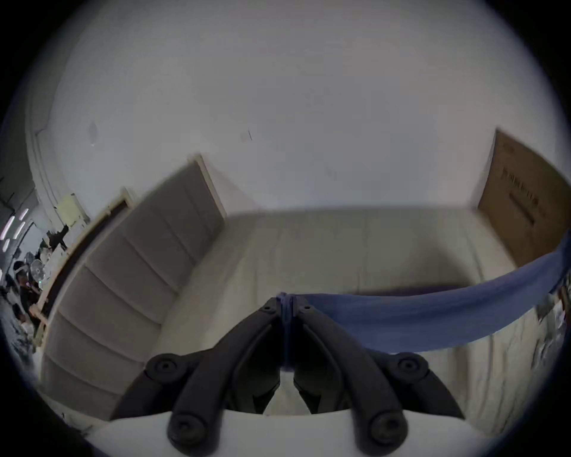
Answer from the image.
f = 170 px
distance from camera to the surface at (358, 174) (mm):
646
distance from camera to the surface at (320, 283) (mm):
477
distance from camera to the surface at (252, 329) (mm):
72
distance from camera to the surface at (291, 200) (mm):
792
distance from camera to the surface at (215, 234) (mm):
784
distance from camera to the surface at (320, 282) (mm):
479
